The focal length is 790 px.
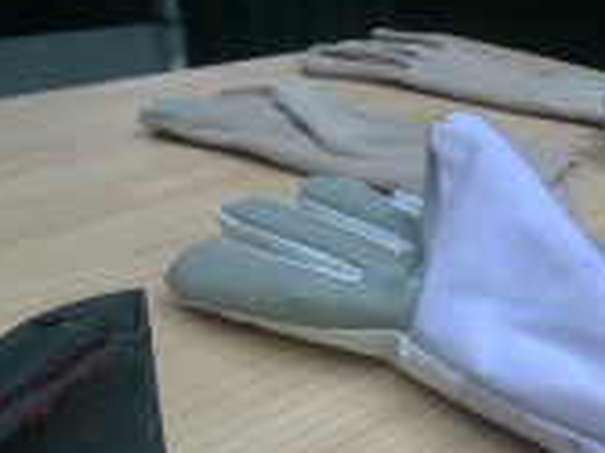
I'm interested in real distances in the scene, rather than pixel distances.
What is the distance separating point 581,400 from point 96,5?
5.891ft

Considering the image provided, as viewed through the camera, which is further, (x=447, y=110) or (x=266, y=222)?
(x=447, y=110)

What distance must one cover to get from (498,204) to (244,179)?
190mm

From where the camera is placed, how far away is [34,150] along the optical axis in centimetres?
44.5

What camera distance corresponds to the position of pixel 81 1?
1816 millimetres

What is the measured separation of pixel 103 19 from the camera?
1.844 m

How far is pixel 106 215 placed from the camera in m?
0.366

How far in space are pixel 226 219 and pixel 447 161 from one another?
0.092 meters

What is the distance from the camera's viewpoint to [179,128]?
446mm

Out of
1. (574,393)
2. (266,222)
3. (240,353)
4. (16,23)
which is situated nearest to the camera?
(574,393)

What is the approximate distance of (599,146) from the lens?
0.429 metres

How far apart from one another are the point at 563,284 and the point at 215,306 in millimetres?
115

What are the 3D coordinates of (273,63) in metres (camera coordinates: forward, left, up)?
(0.620, 0.018, 0.121)

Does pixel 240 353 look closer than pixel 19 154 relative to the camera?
Yes

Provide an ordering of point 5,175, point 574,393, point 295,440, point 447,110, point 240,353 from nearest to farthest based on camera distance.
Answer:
1. point 574,393
2. point 295,440
3. point 240,353
4. point 5,175
5. point 447,110

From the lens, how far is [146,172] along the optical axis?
16.21 inches

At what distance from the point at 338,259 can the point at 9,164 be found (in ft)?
0.745

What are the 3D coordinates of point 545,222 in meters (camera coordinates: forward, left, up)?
(0.223, -0.071, 0.001)

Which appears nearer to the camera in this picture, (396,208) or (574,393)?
(574,393)

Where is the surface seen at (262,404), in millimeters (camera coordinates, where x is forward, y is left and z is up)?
(233, 11, -52)

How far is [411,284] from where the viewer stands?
0.238 meters

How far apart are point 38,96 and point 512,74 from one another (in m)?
0.304

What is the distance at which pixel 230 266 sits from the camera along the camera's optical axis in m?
0.267
